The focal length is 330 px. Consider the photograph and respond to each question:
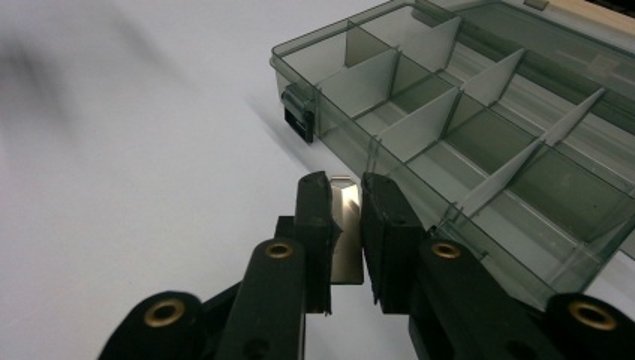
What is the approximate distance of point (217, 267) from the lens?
0.164 m

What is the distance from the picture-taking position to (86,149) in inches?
8.33

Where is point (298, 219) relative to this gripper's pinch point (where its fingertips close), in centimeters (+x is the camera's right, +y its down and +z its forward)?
(-1.3, 0.3, -3.7)

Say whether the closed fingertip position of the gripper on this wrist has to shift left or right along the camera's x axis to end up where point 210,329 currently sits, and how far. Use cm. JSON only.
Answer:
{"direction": "left", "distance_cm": 2.9}

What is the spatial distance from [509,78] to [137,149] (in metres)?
0.252

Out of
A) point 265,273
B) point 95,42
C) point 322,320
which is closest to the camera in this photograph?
point 265,273

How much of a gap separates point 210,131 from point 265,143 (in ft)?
0.133

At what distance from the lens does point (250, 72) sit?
259 mm

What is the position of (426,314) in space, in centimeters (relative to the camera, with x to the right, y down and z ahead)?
(2.3, 2.8, 6.8)

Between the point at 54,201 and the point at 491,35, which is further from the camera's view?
the point at 491,35

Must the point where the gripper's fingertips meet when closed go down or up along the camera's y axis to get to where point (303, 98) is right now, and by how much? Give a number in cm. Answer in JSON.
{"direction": "up", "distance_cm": 5.4}

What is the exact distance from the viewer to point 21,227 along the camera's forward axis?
0.583ft

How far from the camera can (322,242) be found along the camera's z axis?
73mm

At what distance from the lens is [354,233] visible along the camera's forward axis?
9.2cm

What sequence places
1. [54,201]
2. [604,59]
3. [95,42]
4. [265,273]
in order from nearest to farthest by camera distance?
1. [265,273]
2. [54,201]
3. [604,59]
4. [95,42]

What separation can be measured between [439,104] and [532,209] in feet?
0.257

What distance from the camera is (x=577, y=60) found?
25.7 centimetres

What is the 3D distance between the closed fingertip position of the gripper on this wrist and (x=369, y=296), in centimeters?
6.7

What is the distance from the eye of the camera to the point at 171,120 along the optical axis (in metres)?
0.227

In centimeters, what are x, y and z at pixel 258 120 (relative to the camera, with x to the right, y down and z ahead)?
(-4.1, -4.1, 22.6)

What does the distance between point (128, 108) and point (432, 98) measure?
211mm

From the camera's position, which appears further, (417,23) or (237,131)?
(417,23)

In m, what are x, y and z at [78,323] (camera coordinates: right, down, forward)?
(-0.109, 0.066, 0.148)

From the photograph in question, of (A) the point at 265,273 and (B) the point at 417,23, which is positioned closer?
(A) the point at 265,273

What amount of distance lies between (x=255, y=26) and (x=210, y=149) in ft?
0.500

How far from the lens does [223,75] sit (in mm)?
257

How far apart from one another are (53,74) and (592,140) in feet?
1.291
